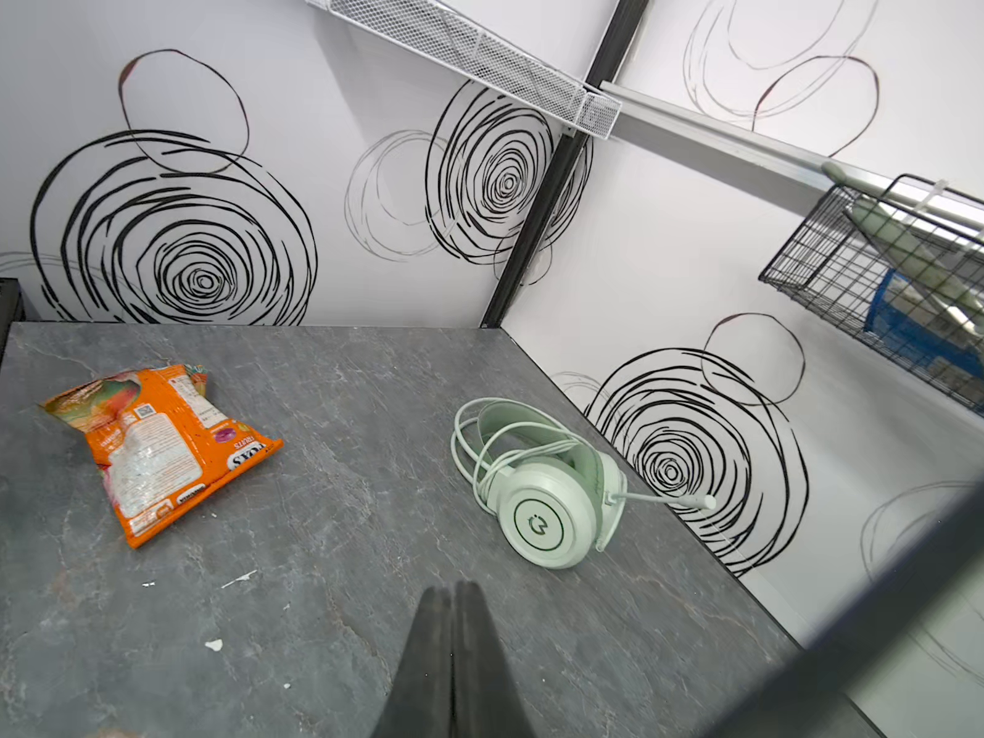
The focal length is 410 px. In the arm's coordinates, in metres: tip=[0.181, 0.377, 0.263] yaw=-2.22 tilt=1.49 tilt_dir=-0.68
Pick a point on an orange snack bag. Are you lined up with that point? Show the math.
Orange snack bag: at (158, 442)
Where the gripper would land if it went straight down: below the picture
Offset right in the picture ≈ -0.170 m
Offset up in the picture ≈ 0.207 m
Picture right, in the arm's axes = (cos(yaw), sin(yaw)) = (cos(-2.22), sin(-2.22)) = (-0.605, -0.797)
Picture up, in the arm's axes = (-sin(yaw), cos(yaw)) = (0.797, -0.605)
Move = offset right × picture right + offset up × picture up = -0.170 × (-0.605, -0.797) + 0.207 × (0.797, -0.605) = (0.268, 0.010) m
New position = tip + move = (0.181, 0.377) + (0.268, 0.010) = (0.449, 0.387) m
Distance to move = √(0.268² + 0.010²) = 0.268 m
Lined up (within 0.02 m)? 0.268 ≥ 0.02, so no
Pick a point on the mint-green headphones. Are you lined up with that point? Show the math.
Mint-green headphones: at (549, 495)
Where the gripper would land if it went straight down: below the picture
Offset right in the picture ≈ 0.169 m
Offset up in the picture ≈ 0.219 m
Picture right, in the arm's axes = (cos(yaw), sin(yaw)) = (cos(-2.22), sin(-2.22)) = (-0.605, -0.797)
Picture up, in the arm's axes = (-sin(yaw), cos(yaw)) = (0.797, -0.605)
Move = offset right × picture right + offset up × picture up = 0.169 × (-0.605, -0.797) + 0.219 × (0.797, -0.605) = (0.072, -0.267) m
New position = tip + move = (0.181, 0.377) + (0.072, -0.267) = (0.253, 0.110) m
Distance to move = √(0.072² + (-0.267)²) = 0.277 m
Lined up (within 0.02 m)? 0.277 ≥ 0.02, so no
